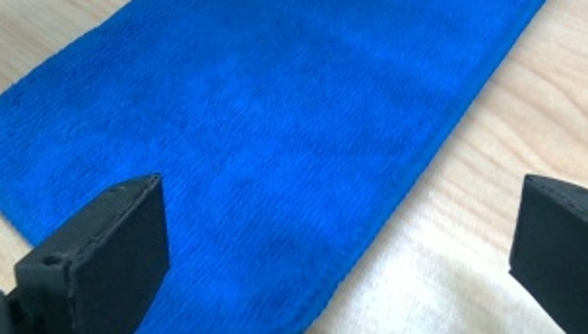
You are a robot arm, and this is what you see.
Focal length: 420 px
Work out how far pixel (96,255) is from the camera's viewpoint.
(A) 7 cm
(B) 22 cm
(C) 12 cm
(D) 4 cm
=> A
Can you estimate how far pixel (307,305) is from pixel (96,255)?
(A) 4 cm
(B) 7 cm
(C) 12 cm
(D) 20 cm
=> B
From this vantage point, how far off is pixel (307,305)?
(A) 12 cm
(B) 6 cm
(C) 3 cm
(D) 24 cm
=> A
